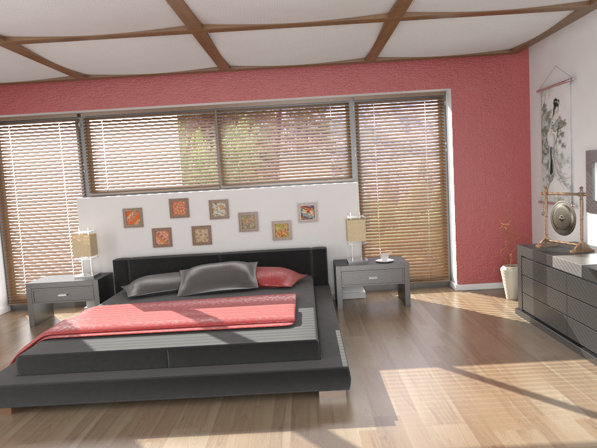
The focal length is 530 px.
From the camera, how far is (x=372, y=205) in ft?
18.6

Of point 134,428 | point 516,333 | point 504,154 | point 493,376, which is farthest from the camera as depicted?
point 504,154

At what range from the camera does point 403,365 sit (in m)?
3.53

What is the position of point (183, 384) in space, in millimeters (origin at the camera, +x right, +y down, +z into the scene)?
(-663, 926, 3048)

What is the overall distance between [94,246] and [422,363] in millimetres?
3422

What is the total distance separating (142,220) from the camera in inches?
214

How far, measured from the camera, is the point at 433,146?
5.60 meters

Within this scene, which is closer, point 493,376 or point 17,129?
point 493,376

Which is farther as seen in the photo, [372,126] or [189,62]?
[372,126]

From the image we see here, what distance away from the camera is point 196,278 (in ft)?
15.3

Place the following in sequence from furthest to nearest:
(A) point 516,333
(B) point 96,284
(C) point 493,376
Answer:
1. (B) point 96,284
2. (A) point 516,333
3. (C) point 493,376

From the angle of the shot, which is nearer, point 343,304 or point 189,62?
point 189,62

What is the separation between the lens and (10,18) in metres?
3.13

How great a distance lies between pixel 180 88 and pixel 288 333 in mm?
3155

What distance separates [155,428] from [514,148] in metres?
4.39

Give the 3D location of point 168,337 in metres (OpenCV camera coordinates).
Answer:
(-0.84, 0.73, 3.41)

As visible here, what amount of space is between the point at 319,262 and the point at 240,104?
6.14 ft

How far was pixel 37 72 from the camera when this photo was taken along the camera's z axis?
4.70 m

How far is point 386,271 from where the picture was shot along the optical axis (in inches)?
198

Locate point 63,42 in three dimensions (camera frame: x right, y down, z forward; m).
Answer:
(-1.72, -1.33, 3.86)

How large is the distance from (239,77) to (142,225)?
1.82 metres

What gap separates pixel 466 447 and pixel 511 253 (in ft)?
11.4

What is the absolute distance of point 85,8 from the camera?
3.02 metres
